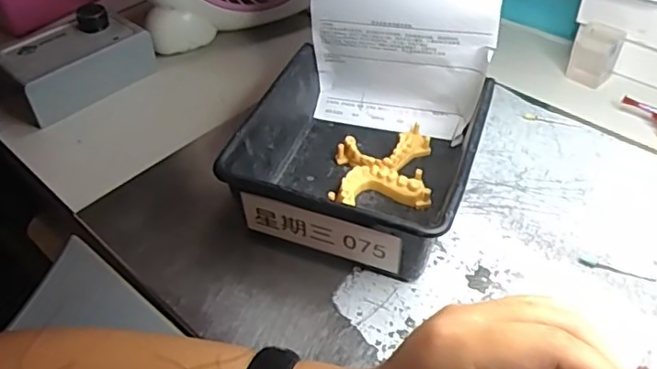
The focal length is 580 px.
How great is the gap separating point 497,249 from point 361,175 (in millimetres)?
114

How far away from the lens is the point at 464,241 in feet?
1.41

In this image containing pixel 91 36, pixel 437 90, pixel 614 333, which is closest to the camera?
pixel 614 333

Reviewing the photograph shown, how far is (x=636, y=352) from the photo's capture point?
365 mm

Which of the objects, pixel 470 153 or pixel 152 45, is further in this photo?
pixel 152 45

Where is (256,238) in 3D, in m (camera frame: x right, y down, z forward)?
(-0.054, 0.040, 0.440)

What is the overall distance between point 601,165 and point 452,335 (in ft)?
1.00

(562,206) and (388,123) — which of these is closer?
(562,206)

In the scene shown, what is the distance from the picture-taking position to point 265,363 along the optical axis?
0.998ft

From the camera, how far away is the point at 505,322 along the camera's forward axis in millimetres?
251

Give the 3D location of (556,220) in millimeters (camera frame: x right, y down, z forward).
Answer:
(170, 27, 445)

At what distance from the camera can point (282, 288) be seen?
1.327 ft

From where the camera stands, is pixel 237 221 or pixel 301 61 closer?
pixel 237 221

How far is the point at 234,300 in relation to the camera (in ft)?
1.29

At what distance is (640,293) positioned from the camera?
39.7 cm

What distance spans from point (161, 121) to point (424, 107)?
0.26 metres

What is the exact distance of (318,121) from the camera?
20.90 inches

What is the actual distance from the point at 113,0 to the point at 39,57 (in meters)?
0.23

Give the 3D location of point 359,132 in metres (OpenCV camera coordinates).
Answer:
(0.027, -0.046, 0.508)

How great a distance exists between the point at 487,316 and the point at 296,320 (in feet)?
0.52

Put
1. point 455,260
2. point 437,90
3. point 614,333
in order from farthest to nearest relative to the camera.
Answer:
point 437,90, point 455,260, point 614,333

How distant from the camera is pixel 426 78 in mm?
488

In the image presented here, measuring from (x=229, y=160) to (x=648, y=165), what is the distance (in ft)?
1.12
